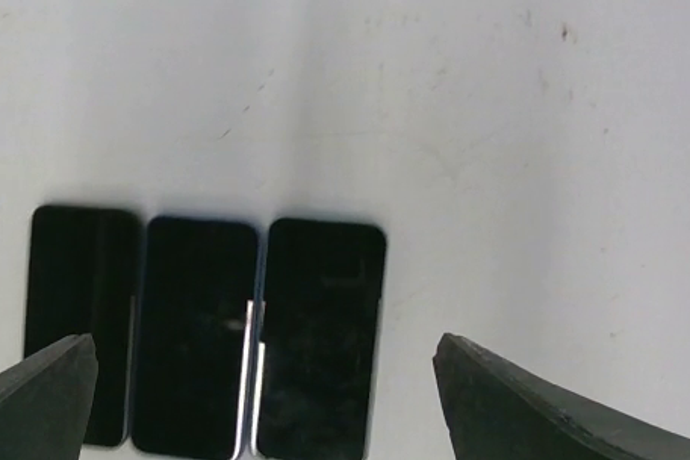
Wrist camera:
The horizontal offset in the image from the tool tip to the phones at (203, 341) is 3.8cm to the left.
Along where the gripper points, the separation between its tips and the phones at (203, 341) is 11.5cm.
